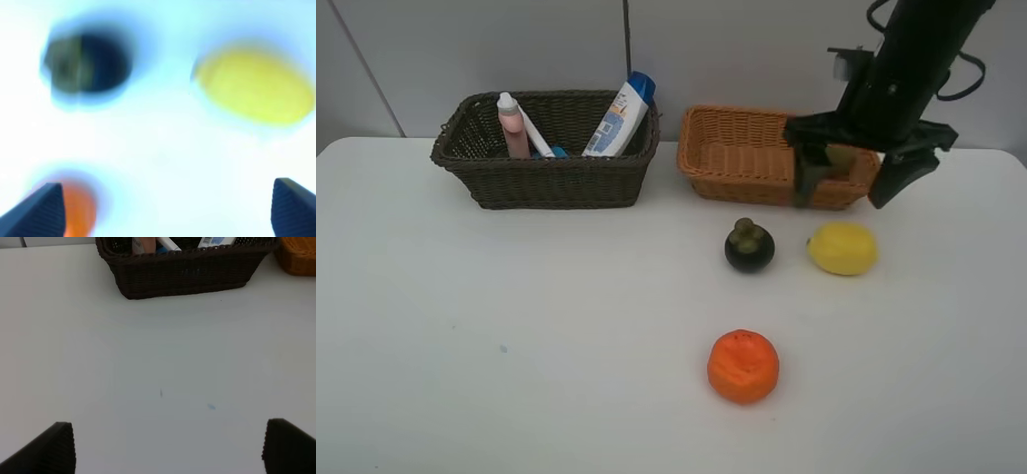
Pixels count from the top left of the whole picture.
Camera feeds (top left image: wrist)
(1) What lateral and vertical jog brings the TCP onto the line toward the mangosteen seen at column 86, row 65, in cm? Leave out the unit. Count left and up as positive.
Solution: 5.2, 3.2
(2) Along the gripper's pointing direction, would the mangosteen seen at column 86, row 65 lie beyond a 6 centimeters advance?
Solution: Yes.
